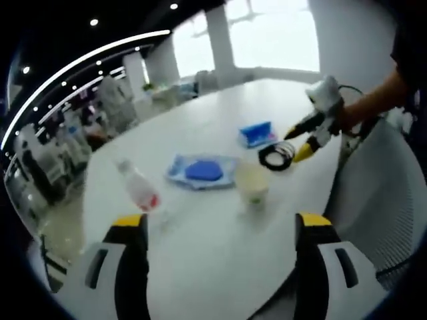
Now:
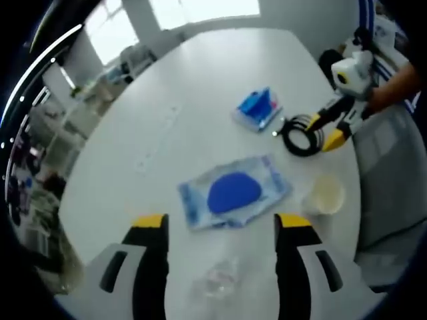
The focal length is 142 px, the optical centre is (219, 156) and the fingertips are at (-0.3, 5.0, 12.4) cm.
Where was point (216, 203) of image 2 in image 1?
[190, 171]
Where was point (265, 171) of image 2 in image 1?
[231, 166]
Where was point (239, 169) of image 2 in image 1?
[217, 160]
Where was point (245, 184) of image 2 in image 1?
[214, 169]
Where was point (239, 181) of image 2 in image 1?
[212, 166]
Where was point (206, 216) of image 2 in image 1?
[180, 175]
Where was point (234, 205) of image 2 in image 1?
[199, 177]
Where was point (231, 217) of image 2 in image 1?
[192, 182]
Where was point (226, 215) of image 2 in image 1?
[190, 180]
